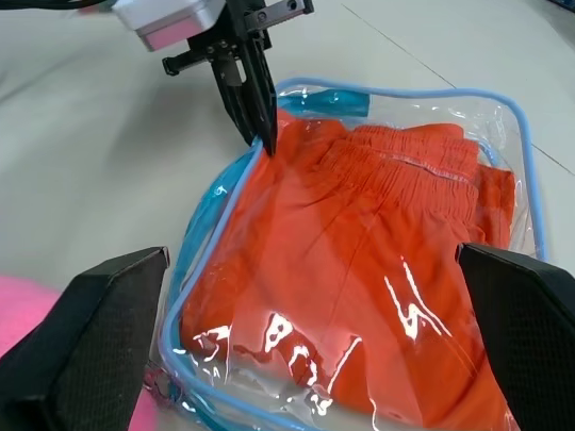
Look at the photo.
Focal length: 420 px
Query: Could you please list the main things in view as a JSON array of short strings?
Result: ["clear plastic pouch with blue edging", "orange-red fabric item with a gathered band", "black robotic gripper", "black gripper fingers at the photo's edges", "pink object at the left edge", "pale surface"]
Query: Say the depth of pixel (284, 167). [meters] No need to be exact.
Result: 0.28 metres.
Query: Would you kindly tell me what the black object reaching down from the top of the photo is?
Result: A robotic gripper
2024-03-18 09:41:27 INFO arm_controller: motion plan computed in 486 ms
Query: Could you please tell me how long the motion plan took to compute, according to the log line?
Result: The motion plan took 486 ms to compute.
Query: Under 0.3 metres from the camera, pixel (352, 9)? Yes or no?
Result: No.
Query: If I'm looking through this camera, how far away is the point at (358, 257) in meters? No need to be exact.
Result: 0.24 metres.
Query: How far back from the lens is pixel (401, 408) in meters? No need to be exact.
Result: 0.20 metres.
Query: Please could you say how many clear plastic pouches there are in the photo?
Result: One pouch
